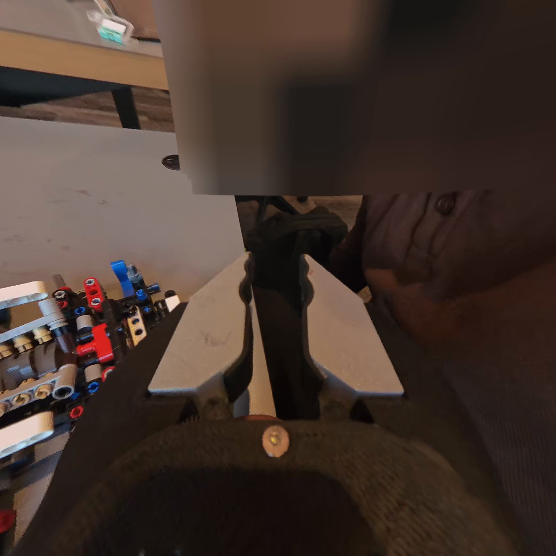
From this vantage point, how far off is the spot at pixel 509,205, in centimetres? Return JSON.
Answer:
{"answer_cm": 15.4}
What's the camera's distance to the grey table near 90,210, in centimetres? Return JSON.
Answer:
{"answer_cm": 22.0}
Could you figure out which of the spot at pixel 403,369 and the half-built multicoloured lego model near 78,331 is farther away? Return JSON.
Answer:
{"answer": "half-built multicoloured lego model near 78,331"}
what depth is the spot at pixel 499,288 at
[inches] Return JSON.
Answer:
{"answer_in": 6.0}
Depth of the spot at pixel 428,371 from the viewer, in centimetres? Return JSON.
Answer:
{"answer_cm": 6.8}
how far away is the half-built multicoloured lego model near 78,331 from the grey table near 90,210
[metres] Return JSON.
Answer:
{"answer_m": 0.142}
